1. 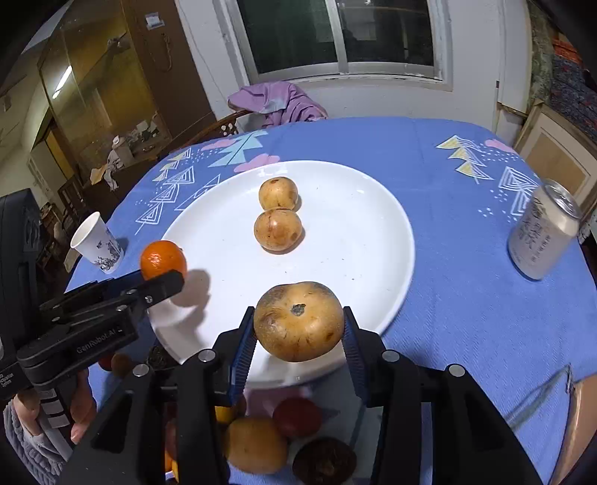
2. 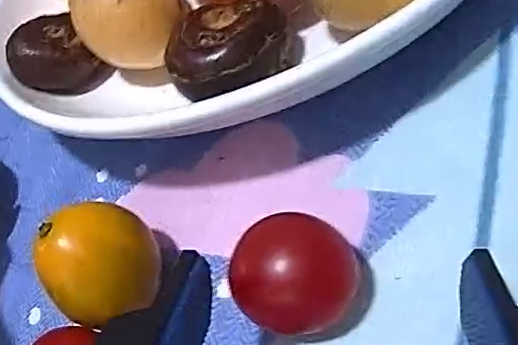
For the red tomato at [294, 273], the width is 32 millimetres.
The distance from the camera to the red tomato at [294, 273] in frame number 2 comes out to 130 millimetres.
